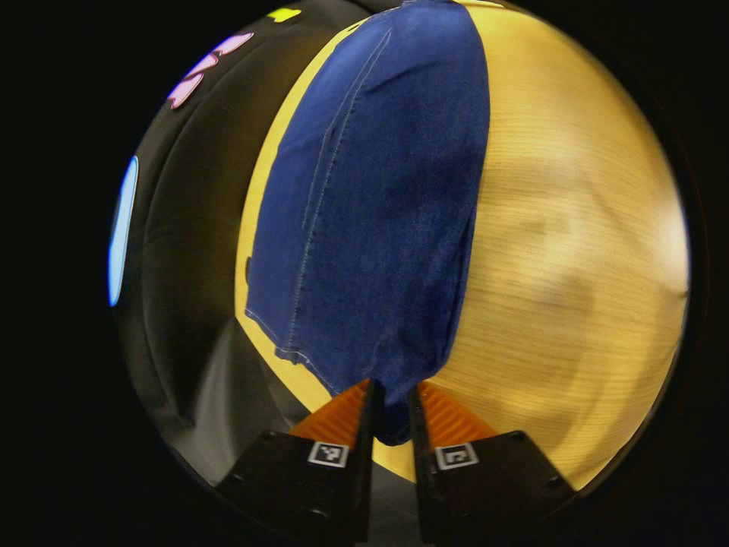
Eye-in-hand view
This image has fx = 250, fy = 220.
<question>What's the z-distance of the surface at 333,311 from the camera? Roughly is fine.</question>
<answer>7 inches</answer>
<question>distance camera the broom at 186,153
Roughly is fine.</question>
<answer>not in the image</answer>
<question>What's the depth to the surface at 553,218? Roughly is fine.</question>
<answer>3 inches</answer>
